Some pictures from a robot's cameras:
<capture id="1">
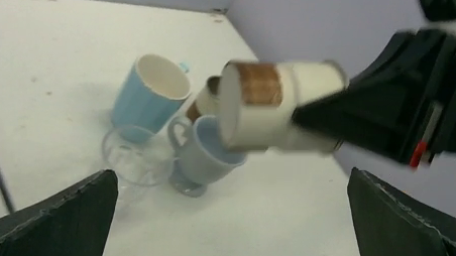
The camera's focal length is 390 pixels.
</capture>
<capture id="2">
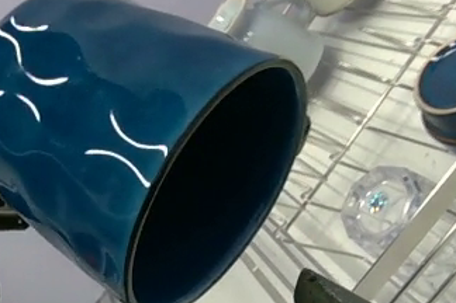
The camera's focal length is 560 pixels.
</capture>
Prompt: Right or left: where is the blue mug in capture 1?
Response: Left

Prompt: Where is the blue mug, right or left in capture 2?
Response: Left

